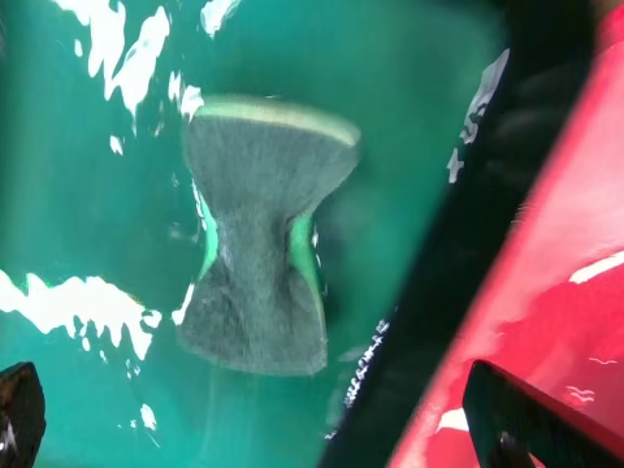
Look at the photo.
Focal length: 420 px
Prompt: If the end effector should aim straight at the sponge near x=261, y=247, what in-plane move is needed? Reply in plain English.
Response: Getting the TCP in line with the sponge near x=261, y=247 takes 0.003 metres to the right and 0.011 metres up.

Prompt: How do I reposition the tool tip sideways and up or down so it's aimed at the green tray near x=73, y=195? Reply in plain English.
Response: The lateral and vertical move bringing the gripper in line with the green tray near x=73, y=195 is 0.069 metres to the left and 0.014 metres up.

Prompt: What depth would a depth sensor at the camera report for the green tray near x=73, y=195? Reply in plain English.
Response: Along the camera's viewing axis, the green tray near x=73, y=195 is 0.162 metres out.

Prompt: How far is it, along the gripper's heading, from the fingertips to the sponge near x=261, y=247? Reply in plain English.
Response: The remaining forward travel before the fingers are even with the sponge near x=261, y=247 is 0.046 metres.

